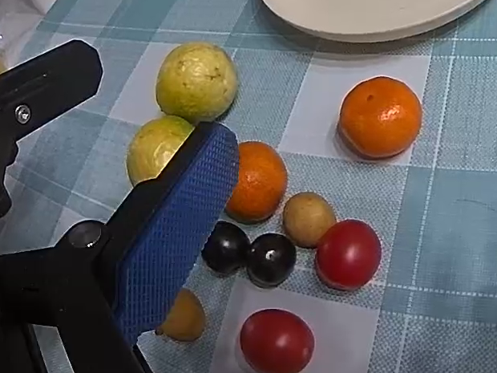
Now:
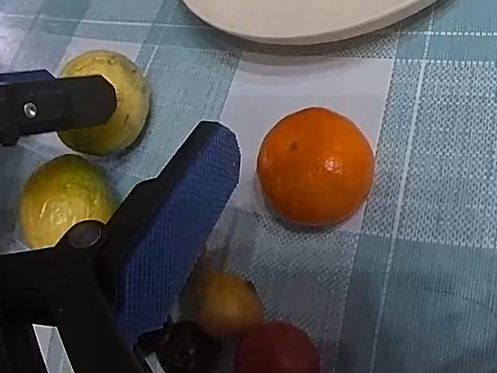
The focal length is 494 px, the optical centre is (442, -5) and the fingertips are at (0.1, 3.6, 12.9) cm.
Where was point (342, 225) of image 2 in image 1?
[397, 158]
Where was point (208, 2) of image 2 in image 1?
[290, 13]
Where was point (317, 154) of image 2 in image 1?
[387, 103]
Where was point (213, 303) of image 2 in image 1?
[301, 212]
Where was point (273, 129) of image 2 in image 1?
[353, 90]
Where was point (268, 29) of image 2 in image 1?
[338, 30]
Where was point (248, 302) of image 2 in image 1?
[328, 210]
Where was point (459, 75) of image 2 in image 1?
[477, 65]
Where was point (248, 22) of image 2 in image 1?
[320, 29]
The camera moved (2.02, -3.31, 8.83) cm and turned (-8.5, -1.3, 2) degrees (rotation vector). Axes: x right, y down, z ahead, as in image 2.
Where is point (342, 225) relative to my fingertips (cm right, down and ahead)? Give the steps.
Same point in image 1: (397, 158)
Lens distortion: too large to triangulate
Depth by eye ≈ 15.9 cm
Right of the camera ≈ -3.5 cm
Down from the camera ≈ 8.1 cm
From the fingertips = (right, down, depth) - fingertips = (-3.5, 8.1, 15.9) - (0.1, 3.6, 12.9) = (-3.6, 4.5, 3.0) cm
Is that point where the fingertips would close? no
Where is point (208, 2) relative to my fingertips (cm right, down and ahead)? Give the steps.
Same point in image 1: (290, 13)
Lens distortion: too large to triangulate
Depth by eye ≈ 21.6 cm
Right of the camera ≈ -11.1 cm
Down from the camera ≈ 0.3 cm
From the fingertips = (right, down, depth) - fingertips = (-11.1, 0.3, 21.6) - (0.1, 3.6, 12.9) = (-11.2, -3.3, 8.7) cm
Is that point where the fingertips would close? no
